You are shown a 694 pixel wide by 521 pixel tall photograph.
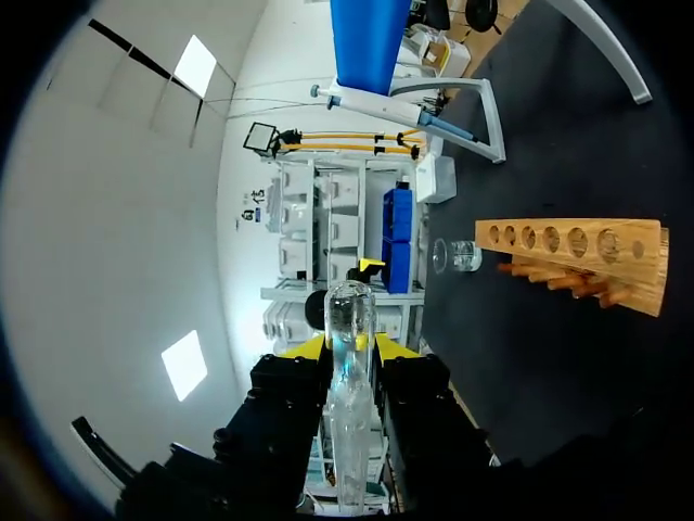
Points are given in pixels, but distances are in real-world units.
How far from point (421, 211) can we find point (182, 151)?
2.452m

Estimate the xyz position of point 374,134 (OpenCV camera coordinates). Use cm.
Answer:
(20.5, -107.0, 184.7)

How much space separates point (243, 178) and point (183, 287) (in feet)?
4.481

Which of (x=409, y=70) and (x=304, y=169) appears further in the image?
(x=409, y=70)

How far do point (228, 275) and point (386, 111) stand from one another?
2.722 m

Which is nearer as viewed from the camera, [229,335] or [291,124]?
[291,124]

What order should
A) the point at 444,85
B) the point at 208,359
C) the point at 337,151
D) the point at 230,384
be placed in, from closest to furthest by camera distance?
the point at 444,85 < the point at 337,151 < the point at 208,359 < the point at 230,384

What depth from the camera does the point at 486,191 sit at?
0.358 meters

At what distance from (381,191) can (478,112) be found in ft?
6.610

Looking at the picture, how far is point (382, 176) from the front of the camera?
228.8 cm

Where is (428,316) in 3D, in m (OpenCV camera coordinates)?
(0.246, 0.200, 0.683)

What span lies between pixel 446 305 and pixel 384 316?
1.467m

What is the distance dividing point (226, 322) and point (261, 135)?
89.60 inches

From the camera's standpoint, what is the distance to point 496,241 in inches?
8.94

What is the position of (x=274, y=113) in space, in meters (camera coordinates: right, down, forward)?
(-0.906, -1.652, 2.223)

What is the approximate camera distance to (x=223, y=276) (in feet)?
8.070

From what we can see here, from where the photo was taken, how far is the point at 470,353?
1.291 ft

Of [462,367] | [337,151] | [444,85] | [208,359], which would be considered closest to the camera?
[444,85]

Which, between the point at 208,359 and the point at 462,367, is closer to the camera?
the point at 462,367

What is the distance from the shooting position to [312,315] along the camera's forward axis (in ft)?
1.165

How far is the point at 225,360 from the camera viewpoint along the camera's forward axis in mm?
2459

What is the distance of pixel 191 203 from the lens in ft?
6.175

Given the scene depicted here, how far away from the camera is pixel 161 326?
1424 mm
